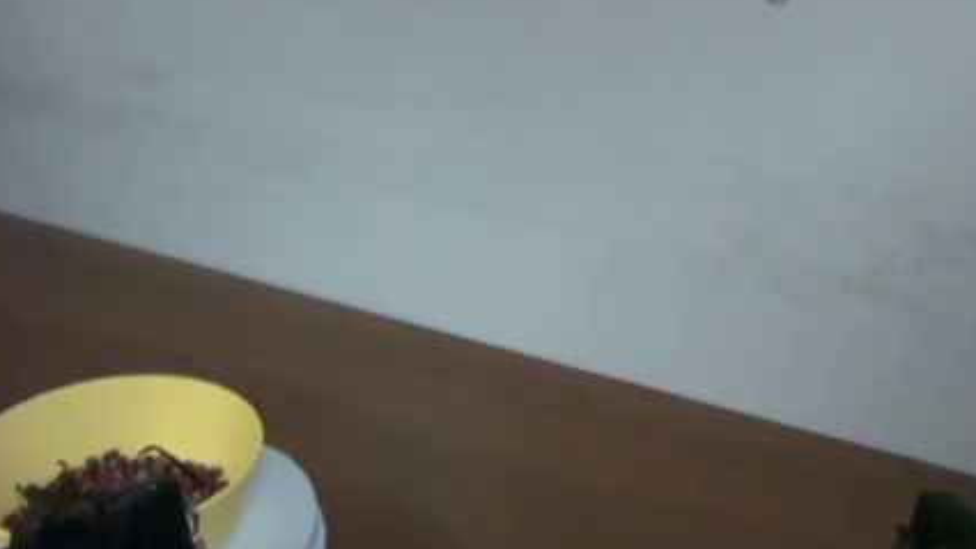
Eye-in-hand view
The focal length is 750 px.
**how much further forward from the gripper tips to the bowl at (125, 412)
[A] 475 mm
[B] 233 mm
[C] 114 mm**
[B]

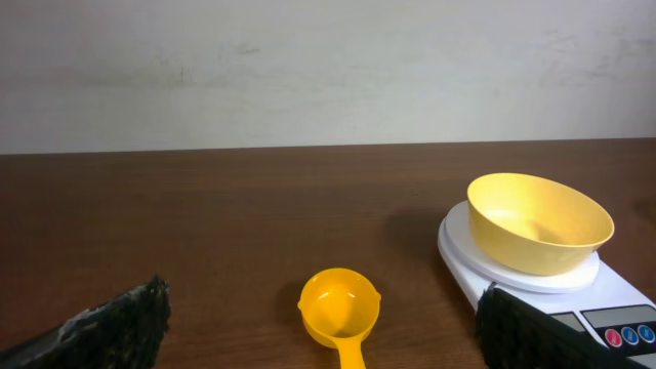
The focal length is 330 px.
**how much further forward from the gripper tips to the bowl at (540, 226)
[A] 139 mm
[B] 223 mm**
[B]

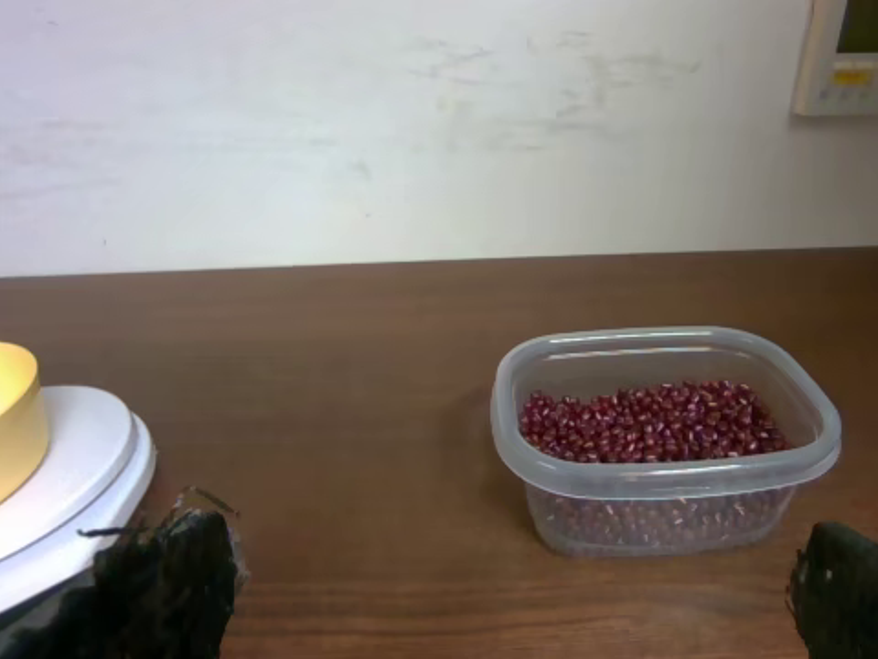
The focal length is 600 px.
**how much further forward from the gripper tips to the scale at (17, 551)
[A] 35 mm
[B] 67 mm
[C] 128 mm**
[C]

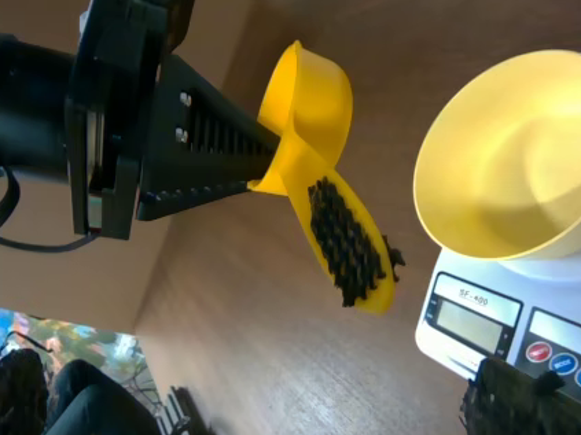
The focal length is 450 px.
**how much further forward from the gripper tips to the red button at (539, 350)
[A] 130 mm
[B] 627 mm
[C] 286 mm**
[A]

